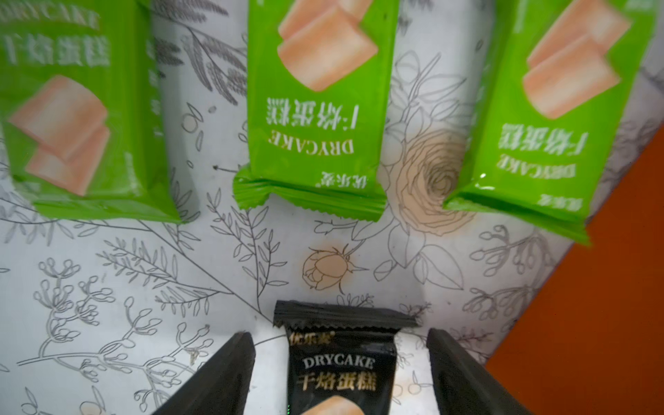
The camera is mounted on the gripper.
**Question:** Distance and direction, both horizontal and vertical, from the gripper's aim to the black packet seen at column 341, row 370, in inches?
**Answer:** 0.1 inches right, then 0.4 inches down

